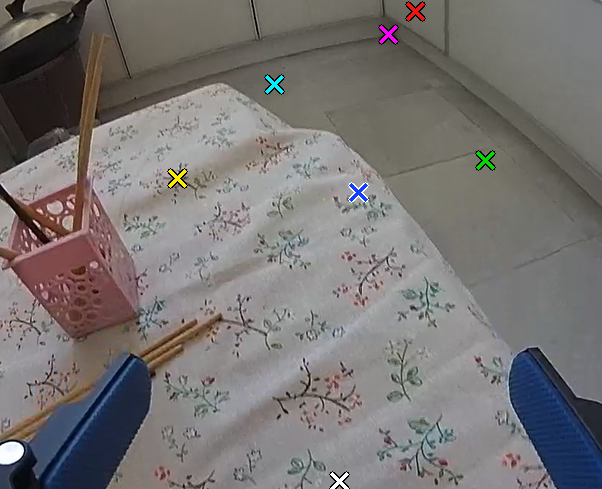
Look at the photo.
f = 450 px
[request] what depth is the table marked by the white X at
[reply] Approximately 24.0 centimetres.
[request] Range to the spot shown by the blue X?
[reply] The depth is 41.6 centimetres.
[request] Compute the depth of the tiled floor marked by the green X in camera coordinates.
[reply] Its depth is about 84.1 centimetres.
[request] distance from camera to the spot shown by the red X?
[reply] Looks like 107.6 centimetres.
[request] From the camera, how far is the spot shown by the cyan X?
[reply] 120.7 centimetres from the camera.
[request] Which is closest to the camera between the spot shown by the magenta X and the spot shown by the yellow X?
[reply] the spot shown by the yellow X
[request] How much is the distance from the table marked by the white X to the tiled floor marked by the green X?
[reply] approx 76.1 centimetres
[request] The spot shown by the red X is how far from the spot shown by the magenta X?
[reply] Estimated: 26.1 centimetres.
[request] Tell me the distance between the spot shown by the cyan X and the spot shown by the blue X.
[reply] Close to 89.7 centimetres.
